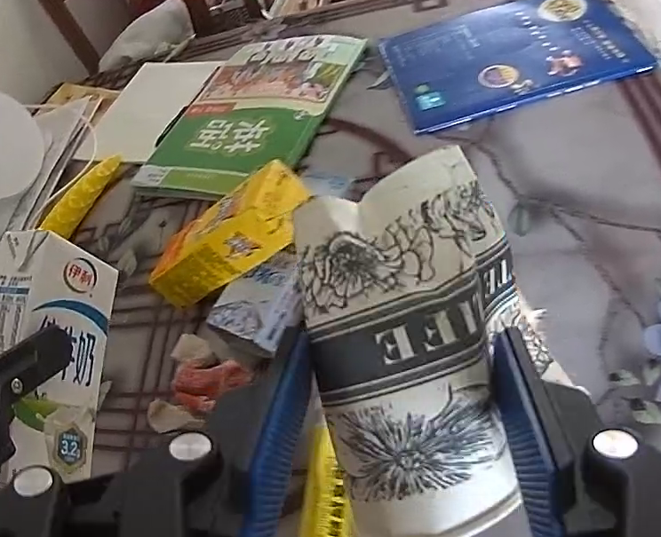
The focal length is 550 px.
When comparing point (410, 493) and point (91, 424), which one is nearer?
point (410, 493)

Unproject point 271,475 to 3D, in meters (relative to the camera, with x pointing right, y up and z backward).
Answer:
(-0.010, -0.034, -0.085)

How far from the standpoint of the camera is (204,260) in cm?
37.6

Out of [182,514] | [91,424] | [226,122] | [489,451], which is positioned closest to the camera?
[182,514]

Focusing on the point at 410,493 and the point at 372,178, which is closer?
the point at 410,493

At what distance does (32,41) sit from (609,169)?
0.92 m

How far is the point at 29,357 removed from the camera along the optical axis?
18.7 centimetres

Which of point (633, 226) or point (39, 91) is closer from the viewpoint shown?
point (633, 226)

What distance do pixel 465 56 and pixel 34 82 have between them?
0.73 m

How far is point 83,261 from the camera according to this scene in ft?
0.73

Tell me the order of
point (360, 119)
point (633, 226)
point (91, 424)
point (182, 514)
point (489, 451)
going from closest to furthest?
point (182, 514), point (489, 451), point (91, 424), point (633, 226), point (360, 119)

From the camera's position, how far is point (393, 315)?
0.364 ft

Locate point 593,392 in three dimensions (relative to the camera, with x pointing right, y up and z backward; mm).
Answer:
(153, -78, -294)

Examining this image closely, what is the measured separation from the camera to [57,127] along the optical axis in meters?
0.67

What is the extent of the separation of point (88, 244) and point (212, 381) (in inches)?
11.22

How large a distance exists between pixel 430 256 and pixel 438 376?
25 millimetres

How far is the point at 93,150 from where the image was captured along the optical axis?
63.4 centimetres

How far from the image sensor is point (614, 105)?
42.4 centimetres

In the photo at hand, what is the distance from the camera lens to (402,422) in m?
0.11

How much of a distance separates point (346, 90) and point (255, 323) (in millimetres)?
303

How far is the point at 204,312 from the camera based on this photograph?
0.43 m

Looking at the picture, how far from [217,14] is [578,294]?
1.03 metres

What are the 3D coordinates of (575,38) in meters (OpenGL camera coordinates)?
(0.247, 0.233, -0.482)
